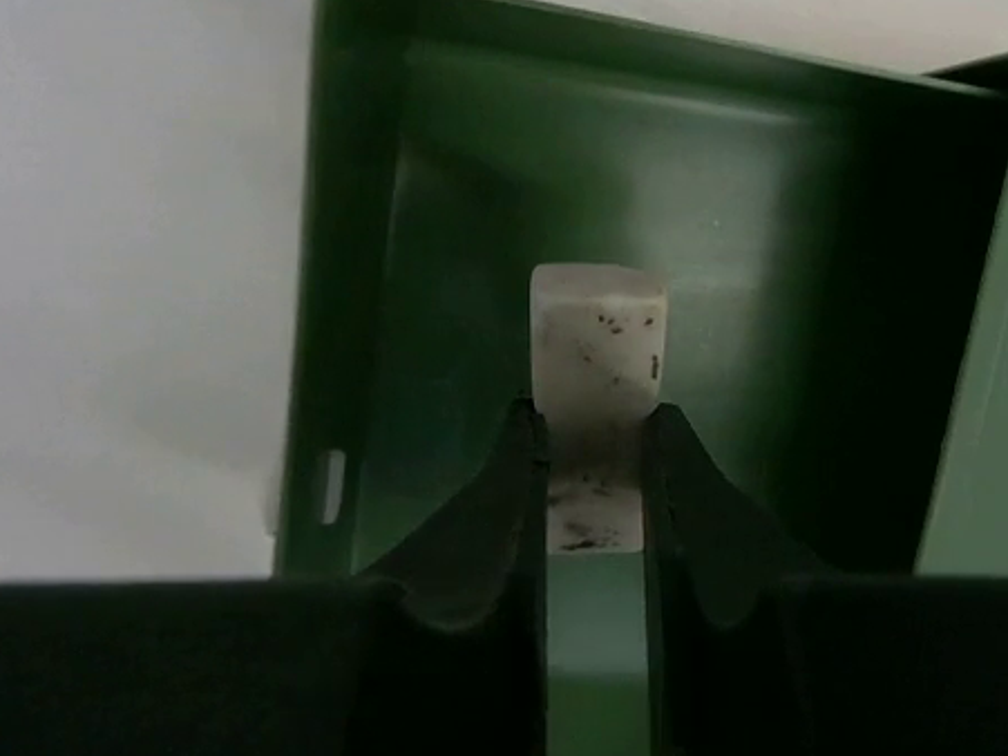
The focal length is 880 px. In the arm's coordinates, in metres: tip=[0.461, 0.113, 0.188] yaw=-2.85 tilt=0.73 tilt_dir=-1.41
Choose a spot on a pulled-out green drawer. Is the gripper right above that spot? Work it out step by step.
Pulled-out green drawer: pixel (445, 191)
Going straight down, the gripper lands at: (601, 418)
Offset right in the picture ≈ -0.028 m
Offset up in the picture ≈ 0.038 m
Picture right, in the arm's axes = (cos(yaw), sin(yaw)) = (cos(-2.85), sin(-2.85)) = (-0.958, -0.287)
Picture up, in the arm's axes = (-sin(yaw), cos(yaw)) = (0.287, -0.958)
Move = offset right × picture right + offset up × picture up = -0.028 × (-0.958, -0.287) + 0.038 × (0.287, -0.958) = (0.038, -0.028) m
New position = tip + move = (0.461, 0.113) + (0.038, -0.028) = (0.499, 0.085) m
Distance to move = √(0.038² + (-0.028)²) = 0.047 m
Lined up (within 0.02 m)? 0.047 ≥ 0.02, so no
